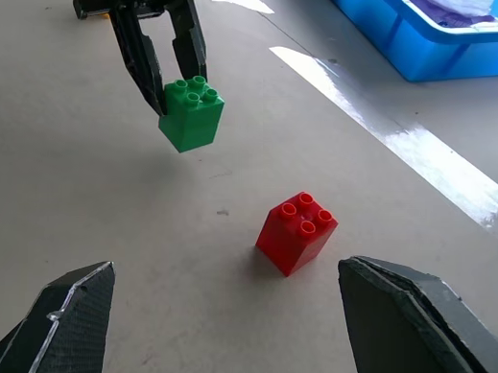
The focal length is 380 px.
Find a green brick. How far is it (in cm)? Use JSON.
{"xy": [191, 113], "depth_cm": 23.4}
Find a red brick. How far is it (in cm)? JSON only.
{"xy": [297, 230], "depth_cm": 20.8}
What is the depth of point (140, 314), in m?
0.205
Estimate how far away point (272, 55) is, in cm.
37.7
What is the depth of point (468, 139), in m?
0.329
